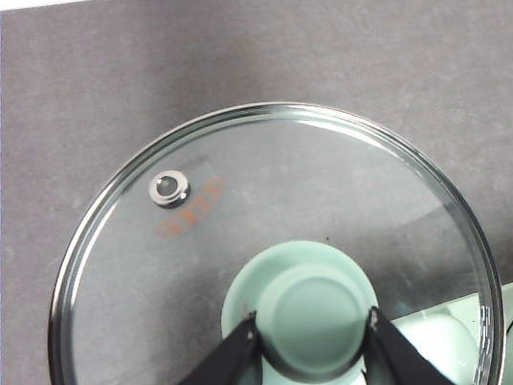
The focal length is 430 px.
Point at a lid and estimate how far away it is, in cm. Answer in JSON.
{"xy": [245, 180], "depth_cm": 17.3}
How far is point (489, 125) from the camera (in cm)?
46.9
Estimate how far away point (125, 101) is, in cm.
41.0
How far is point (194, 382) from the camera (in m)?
0.084
